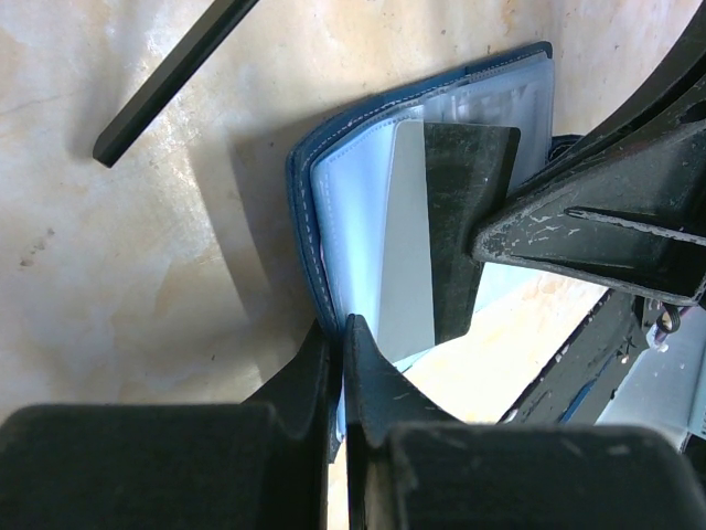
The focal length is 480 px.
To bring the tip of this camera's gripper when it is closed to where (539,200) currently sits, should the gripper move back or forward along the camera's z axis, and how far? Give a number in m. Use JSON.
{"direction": "forward", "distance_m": 0.018}

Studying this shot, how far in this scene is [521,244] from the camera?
0.176m

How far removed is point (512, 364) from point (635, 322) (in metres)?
0.202

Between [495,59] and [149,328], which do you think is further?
[495,59]

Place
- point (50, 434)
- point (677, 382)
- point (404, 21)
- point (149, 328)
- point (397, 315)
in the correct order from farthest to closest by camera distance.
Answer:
point (677, 382)
point (397, 315)
point (404, 21)
point (149, 328)
point (50, 434)

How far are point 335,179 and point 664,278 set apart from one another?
0.427ft

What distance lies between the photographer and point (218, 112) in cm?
11.1

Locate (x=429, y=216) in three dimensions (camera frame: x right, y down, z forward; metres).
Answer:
(0.026, -0.016, 0.161)

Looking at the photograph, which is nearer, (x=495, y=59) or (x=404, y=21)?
(x=404, y=21)

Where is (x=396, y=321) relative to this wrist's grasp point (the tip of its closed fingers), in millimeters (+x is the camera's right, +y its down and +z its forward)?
(19, 0, 18)

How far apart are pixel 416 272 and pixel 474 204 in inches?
1.34

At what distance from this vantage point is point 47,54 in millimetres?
86

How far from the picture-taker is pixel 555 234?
0.571 feet

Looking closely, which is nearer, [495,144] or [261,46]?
[261,46]

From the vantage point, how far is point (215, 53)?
10.7 cm

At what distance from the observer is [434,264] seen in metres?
0.171

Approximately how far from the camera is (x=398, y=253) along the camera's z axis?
0.158 metres

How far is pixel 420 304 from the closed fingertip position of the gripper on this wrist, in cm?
3.7

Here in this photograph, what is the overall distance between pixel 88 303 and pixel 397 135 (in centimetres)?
9.4

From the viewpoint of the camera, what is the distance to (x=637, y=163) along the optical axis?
16.0 cm

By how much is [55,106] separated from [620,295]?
0.387 m

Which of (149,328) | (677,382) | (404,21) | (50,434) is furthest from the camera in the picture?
(677,382)

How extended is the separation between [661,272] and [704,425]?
0.785 m

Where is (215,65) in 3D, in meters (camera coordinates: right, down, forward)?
(-0.032, -0.046, 0.108)

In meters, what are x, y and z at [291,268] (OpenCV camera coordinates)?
(-0.018, 0.001, 0.139)

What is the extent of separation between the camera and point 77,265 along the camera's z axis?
0.323 feet

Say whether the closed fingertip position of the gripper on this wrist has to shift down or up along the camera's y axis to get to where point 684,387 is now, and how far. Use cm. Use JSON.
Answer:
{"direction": "down", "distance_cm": 15.2}
